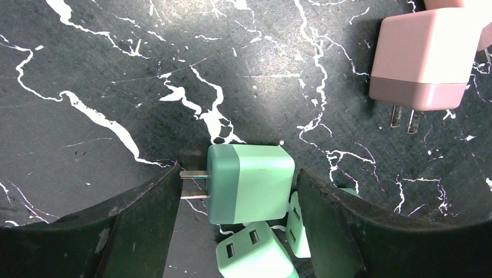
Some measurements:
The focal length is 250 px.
Which side of the pink plug at pixel (427, 41), left or right in the image, would need padding to protect it from a sideways knock against the green cube-shaped plastic plug at pixel (252, 254)? left
If this photo is mirrored horizontally, which side of the pink plug at pixel (427, 41) will the green cube-shaped plastic plug at pixel (252, 254) be on, right or left? right
If this photo were rotated 180 degrees, which would then sit nearer the bottom edge, the green cube-shaped plastic plug at pixel (252, 254) or the pink plug at pixel (427, 41)? the pink plug
